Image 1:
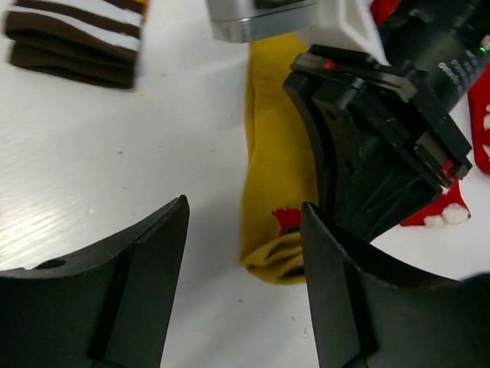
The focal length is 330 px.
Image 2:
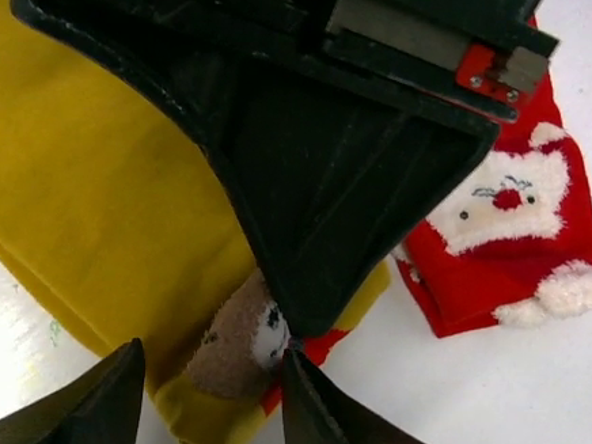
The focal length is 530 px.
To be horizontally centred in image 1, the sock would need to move right.
